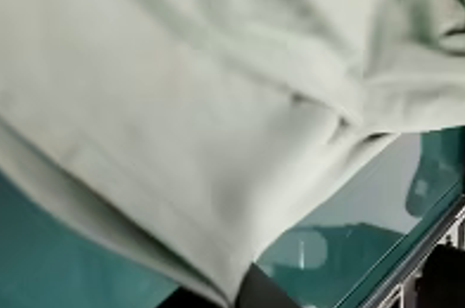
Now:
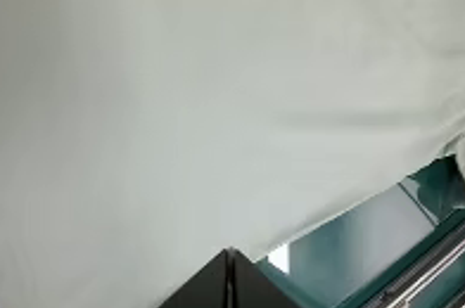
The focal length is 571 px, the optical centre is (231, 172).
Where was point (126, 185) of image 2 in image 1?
out of view
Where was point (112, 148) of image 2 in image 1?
out of view
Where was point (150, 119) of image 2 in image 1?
out of view
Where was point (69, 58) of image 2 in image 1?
out of view
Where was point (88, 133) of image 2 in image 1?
out of view
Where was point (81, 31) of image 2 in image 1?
out of view
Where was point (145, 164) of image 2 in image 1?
out of view
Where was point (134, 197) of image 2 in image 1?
out of view
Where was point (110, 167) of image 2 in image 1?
out of view
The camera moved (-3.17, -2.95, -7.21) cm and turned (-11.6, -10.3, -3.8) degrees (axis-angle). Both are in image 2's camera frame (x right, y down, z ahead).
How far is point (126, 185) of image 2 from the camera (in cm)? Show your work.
Same point in image 1: out of view, so can't triangulate
Depth by eye ≈ 31.3 cm
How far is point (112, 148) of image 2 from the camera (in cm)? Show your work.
Same point in image 1: out of view, so can't triangulate
Depth by eye ≈ 29.8 cm
